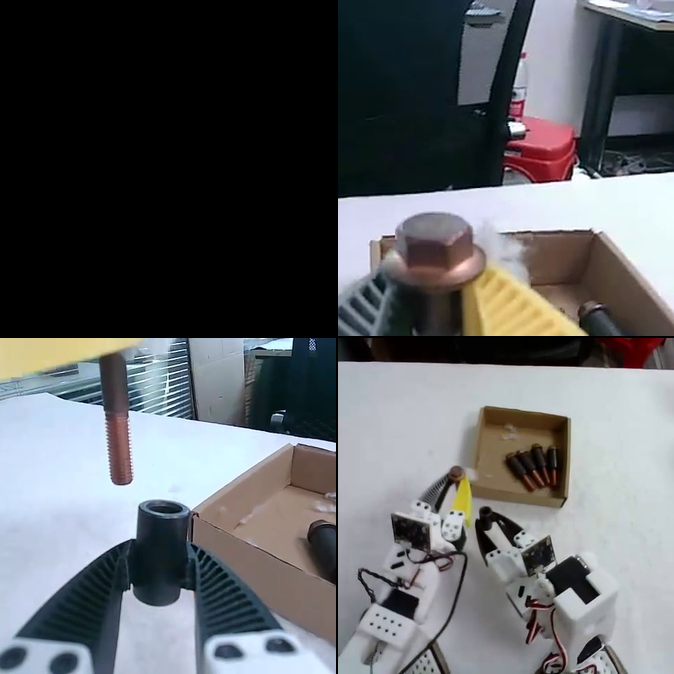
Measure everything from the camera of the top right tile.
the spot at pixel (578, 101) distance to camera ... 248 centimetres
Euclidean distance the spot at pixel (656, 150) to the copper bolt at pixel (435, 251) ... 248 centimetres
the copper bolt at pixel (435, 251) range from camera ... 11 centimetres
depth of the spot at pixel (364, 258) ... 39 centimetres
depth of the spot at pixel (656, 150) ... 249 centimetres
